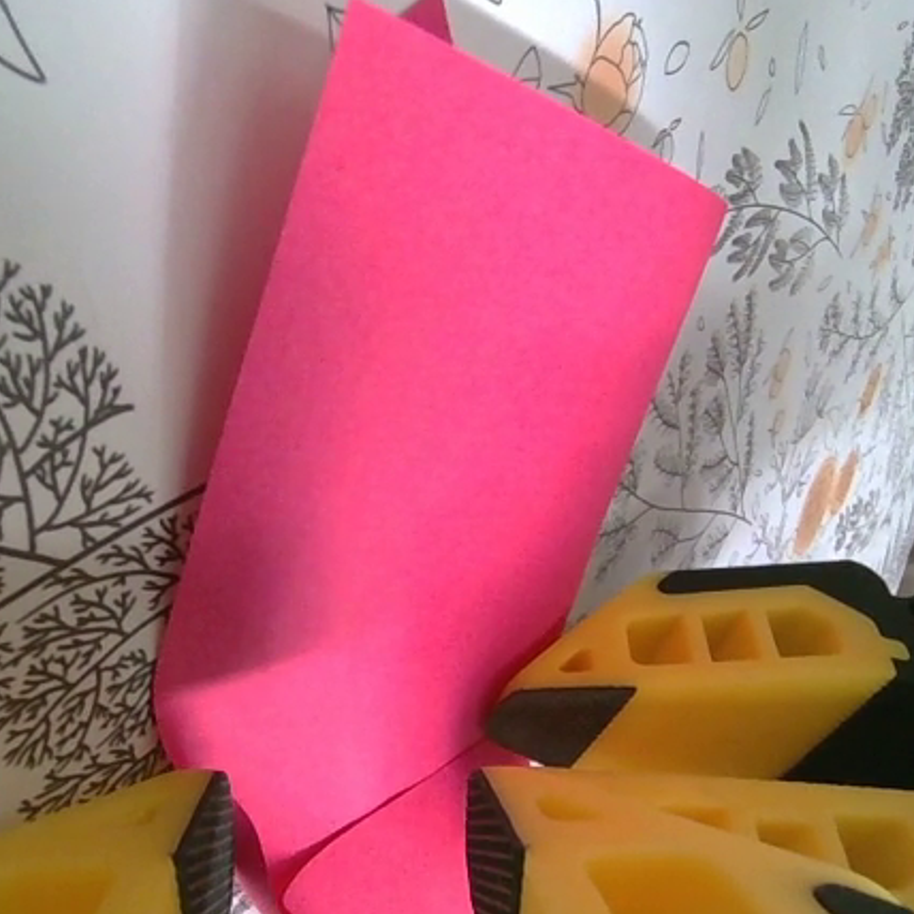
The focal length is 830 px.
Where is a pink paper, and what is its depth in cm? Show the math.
Position in the image: (485, 270)
Edge pixels: (264, 857), (541, 97)
Size in the image = sqrt((541 - 264)^2 + (857 - 97)^2) = 809 px
True size ≈ 10.2 cm
Distance from the camera = focal length * true size / size in the image = 830 * 10.2 / 809 = 10.5 cm
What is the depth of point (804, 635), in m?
0.145
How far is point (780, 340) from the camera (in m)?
0.217
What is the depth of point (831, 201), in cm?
21.5
